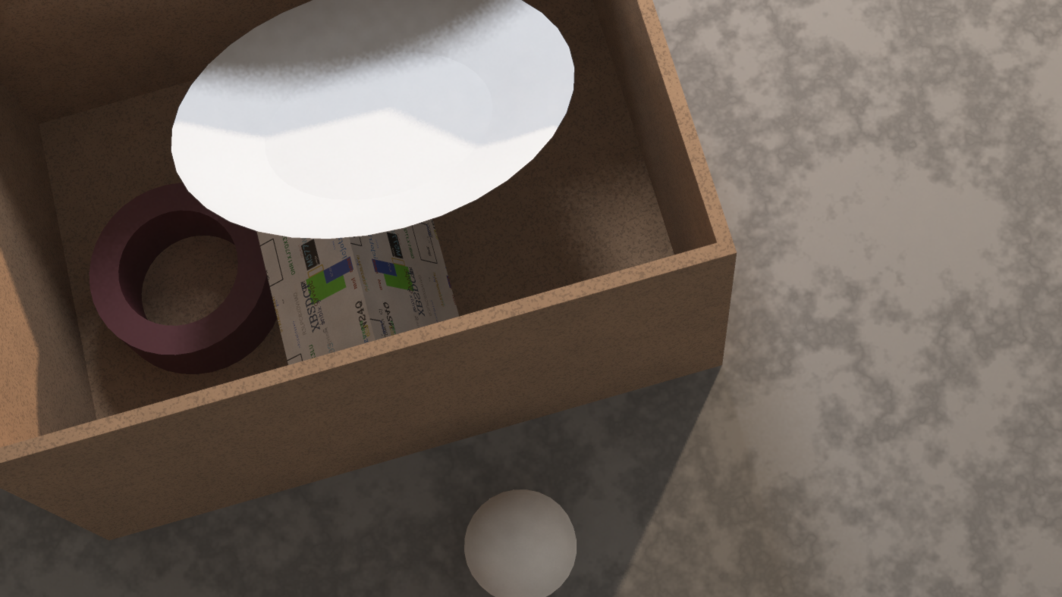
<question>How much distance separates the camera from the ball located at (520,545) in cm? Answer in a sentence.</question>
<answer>It's roughly 94.4 centimeters from the lens.</answer>
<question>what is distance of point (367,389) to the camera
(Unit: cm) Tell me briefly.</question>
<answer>Around 87.6 centimeters.</answer>
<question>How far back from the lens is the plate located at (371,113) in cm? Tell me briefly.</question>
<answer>95.2 centimeters.</answer>
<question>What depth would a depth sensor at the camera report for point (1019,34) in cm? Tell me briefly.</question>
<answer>Around 108.5 centimeters.</answer>
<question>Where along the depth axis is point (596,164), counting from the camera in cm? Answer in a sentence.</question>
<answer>Its depth is about 107.8 centimeters.</answer>
